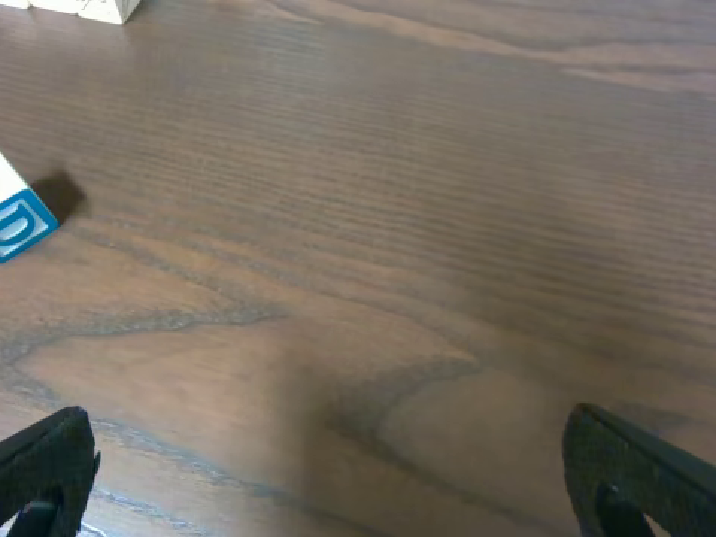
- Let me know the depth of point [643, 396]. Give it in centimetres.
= 19.5
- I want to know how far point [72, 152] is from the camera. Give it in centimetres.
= 22.3
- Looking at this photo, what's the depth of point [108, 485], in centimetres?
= 16.1
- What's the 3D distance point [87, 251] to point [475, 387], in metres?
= 0.171
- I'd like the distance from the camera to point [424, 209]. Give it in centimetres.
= 22.6
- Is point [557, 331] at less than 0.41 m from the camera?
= Yes.
